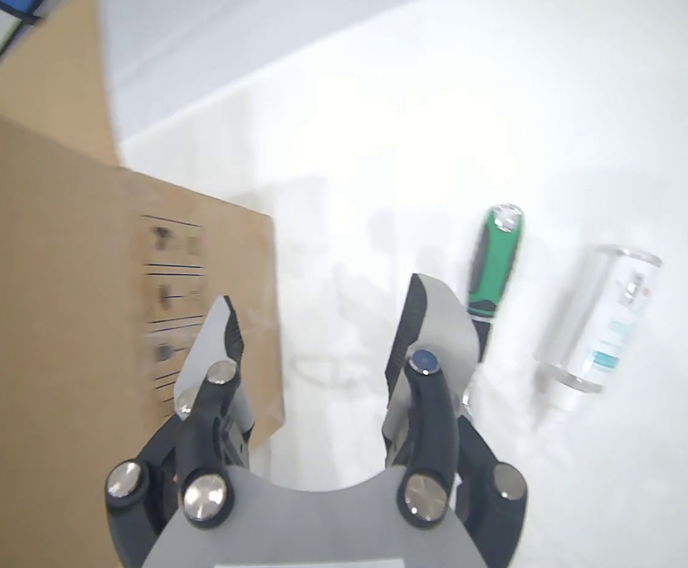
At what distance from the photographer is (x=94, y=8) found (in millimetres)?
157

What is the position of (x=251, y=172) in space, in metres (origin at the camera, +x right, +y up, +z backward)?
(-0.110, 0.122, -0.337)

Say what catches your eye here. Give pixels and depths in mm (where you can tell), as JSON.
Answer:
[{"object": "cardboard box", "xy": [68, 297]}, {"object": "clear bottle", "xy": [610, 322]}, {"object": "white worktop", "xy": [436, 112], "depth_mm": 259}, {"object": "green-handled screwdriver", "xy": [494, 266], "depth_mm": 221}]

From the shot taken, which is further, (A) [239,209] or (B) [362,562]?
(A) [239,209]

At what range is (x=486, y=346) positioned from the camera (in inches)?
9.27

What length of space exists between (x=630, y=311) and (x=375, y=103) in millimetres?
253

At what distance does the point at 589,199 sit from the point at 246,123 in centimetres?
33.6

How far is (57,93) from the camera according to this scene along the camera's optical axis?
0.175 metres

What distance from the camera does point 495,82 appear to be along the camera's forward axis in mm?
240

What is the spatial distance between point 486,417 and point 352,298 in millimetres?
154

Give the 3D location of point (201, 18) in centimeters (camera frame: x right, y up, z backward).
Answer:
(-62.6, 116.7, -123.0)

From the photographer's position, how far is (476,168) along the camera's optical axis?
0.820 ft

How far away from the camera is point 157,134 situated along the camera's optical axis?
0.386 meters

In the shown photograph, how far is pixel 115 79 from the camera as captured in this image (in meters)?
1.457

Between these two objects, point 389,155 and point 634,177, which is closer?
point 634,177

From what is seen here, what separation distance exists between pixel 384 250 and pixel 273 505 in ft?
0.796

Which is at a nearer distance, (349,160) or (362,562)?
(362,562)

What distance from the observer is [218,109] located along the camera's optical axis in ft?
1.141
